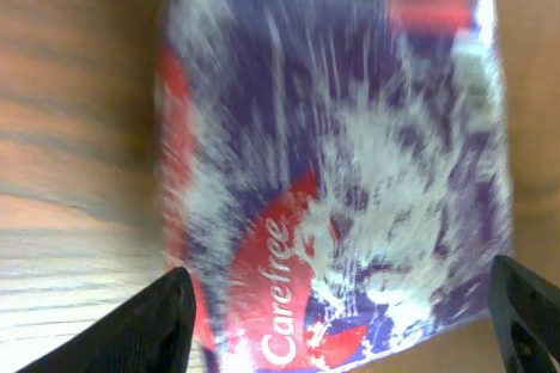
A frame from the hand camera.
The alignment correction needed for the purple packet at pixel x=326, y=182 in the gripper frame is 0.2 centimeters to the left and 2.0 centimeters up.
